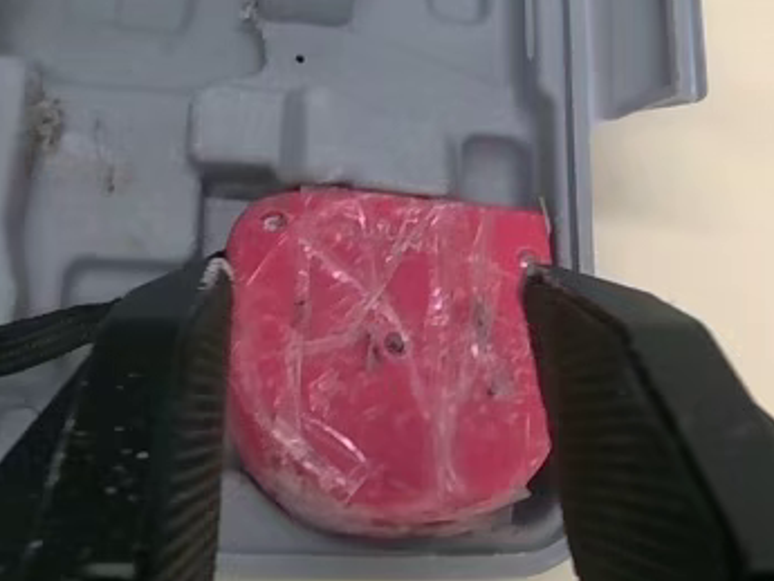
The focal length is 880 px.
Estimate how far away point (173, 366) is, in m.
0.08
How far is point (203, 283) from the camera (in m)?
0.10
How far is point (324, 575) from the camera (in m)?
0.14
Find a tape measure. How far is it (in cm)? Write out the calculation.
Location: (380, 382)
Edge pixels: (388, 194), (388, 537)
Size in the image = 537 − 194 = 343 px
Actual size ≈ 5.7 cm
Distance = focal length × actual size / size in the image = 880 × 5.7 / 343 = 14.6 cm
